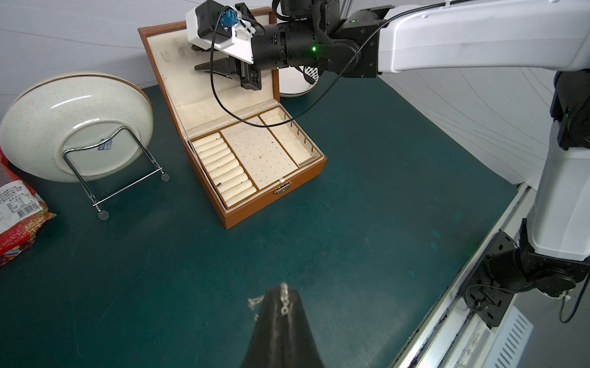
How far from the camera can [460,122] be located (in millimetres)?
661

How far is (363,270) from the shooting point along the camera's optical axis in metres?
0.421

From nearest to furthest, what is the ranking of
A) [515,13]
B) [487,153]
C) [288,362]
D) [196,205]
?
[288,362]
[515,13]
[196,205]
[487,153]

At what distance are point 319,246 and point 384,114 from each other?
1.410 ft

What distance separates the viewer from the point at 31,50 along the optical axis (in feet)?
1.148

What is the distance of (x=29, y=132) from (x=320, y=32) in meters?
0.352

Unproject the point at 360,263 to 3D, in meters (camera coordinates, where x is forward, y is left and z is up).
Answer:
(0.426, -0.119, -0.137)

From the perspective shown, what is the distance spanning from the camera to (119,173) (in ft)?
1.347

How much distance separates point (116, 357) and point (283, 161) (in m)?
0.361

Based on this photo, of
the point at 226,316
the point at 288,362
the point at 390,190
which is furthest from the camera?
the point at 390,190

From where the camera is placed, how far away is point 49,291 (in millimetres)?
309

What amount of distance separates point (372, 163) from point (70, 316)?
1.972 feet

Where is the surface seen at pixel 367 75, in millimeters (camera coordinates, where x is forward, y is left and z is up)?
(266, -86, 121)

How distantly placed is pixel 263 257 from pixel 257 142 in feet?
0.668

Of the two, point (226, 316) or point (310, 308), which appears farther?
point (310, 308)

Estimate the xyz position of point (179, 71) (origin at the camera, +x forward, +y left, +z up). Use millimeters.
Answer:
(357, 194, 176)

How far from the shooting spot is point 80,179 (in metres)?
0.309

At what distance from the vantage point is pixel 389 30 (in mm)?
234

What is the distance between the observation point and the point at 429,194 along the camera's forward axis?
541 mm

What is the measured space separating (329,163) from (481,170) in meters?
0.420

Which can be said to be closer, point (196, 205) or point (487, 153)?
point (196, 205)

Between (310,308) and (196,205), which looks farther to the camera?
(196,205)

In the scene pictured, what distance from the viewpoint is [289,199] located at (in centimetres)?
46.0
